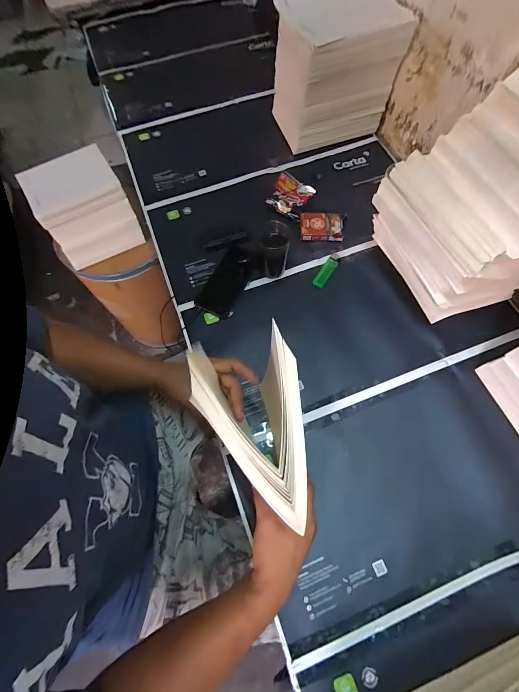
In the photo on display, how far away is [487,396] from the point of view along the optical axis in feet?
1.718

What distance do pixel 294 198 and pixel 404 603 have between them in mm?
737

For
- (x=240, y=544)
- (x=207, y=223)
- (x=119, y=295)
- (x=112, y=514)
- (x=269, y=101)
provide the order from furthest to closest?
1. (x=119, y=295)
2. (x=269, y=101)
3. (x=207, y=223)
4. (x=240, y=544)
5. (x=112, y=514)

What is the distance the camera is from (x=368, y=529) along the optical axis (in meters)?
0.450

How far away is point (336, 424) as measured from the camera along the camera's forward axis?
0.507 meters

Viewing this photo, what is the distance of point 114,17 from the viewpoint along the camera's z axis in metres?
1.052

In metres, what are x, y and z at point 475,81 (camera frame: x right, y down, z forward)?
(0.374, -0.457, 0.530)

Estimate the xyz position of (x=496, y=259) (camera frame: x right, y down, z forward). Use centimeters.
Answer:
(32.4, -11.7, 41.7)

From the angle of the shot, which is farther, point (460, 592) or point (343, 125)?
point (343, 125)

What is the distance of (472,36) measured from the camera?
0.505 meters

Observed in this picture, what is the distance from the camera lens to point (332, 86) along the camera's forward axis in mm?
638

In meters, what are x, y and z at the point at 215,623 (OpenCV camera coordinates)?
(-0.047, 0.294, 0.322)

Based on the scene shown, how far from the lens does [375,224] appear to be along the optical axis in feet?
1.901

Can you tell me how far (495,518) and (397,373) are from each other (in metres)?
0.247

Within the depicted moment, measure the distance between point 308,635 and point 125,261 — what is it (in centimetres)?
98.3

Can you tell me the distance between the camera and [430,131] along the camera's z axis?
65.3cm

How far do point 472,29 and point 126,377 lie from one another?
77.9cm

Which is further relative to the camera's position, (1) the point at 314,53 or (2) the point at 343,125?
(2) the point at 343,125

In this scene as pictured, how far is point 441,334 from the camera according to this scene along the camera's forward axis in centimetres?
55.8

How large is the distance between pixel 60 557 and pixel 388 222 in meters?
0.611

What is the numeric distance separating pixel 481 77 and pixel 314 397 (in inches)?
24.12

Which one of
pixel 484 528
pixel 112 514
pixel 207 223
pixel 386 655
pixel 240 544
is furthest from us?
pixel 207 223

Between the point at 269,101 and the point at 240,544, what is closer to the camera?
the point at 240,544
